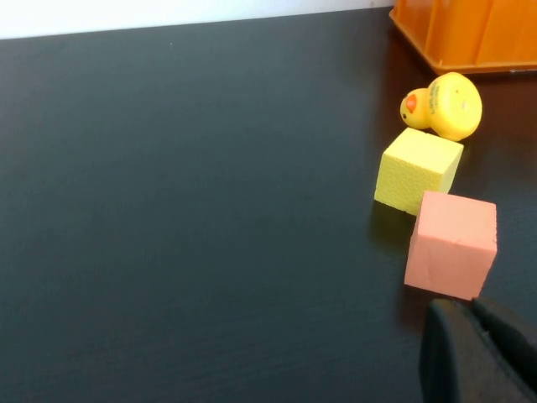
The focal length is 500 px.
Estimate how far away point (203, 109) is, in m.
0.38
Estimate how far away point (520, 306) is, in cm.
23.7
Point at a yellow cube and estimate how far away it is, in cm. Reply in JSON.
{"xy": [420, 161], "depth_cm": 26.9}
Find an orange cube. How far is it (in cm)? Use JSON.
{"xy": [451, 253], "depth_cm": 22.8}
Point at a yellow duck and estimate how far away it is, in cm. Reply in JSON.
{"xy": [448, 107], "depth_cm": 32.0}
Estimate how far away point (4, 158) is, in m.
0.34
